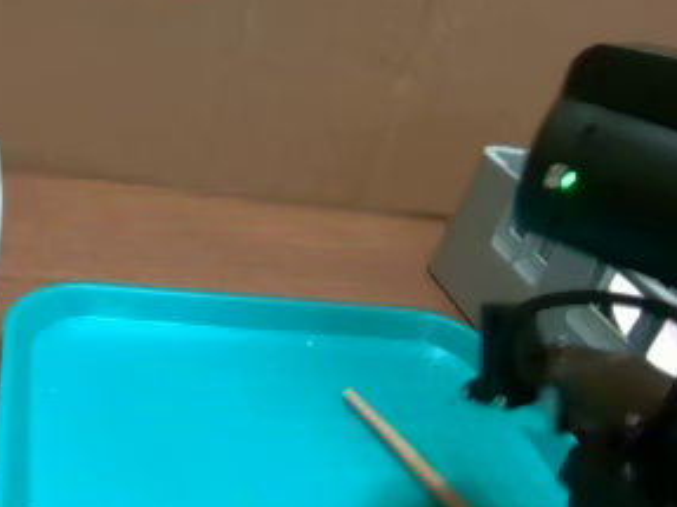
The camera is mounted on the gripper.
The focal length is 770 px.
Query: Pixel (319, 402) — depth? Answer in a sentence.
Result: Pixel (319, 402) lies at roughly 16.4 inches from the camera.
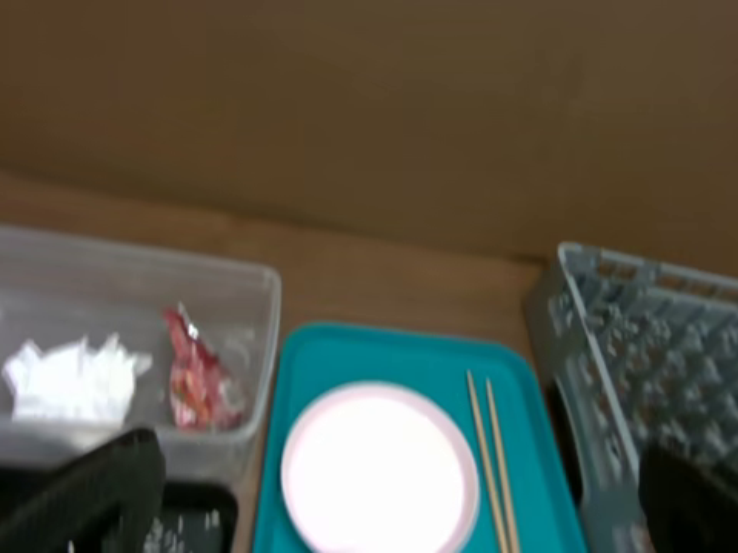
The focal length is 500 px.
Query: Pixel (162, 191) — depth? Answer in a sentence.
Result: Pixel (162, 191) lies at roughly 27.2 inches from the camera.
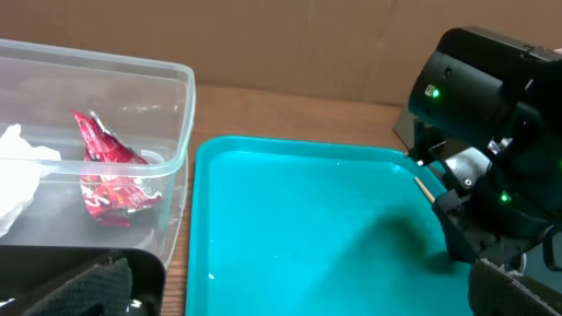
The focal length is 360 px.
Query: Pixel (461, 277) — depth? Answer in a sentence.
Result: Pixel (461, 277) lies at roughly 13.2 inches from the camera.
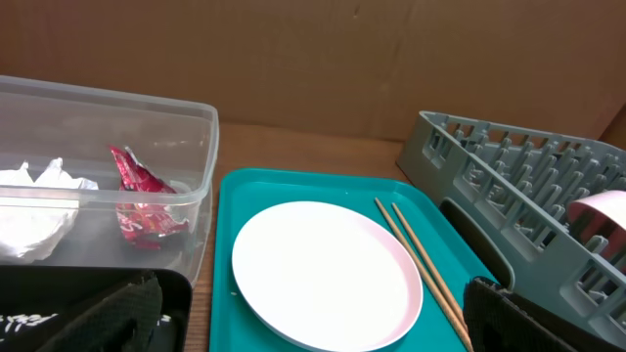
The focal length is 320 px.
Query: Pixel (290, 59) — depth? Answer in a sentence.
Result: Pixel (290, 59) lies at roughly 21.9 inches from the camera.
